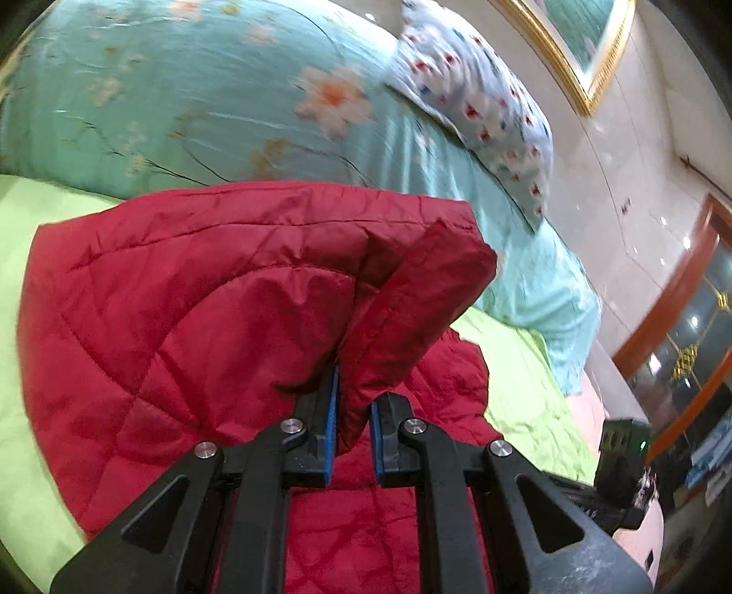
### Can you tell how far the spot at pixel (410,303) is from the camera?
~10.6 cm.

### Does the photo show a pale pillow? Yes or no?
Yes.

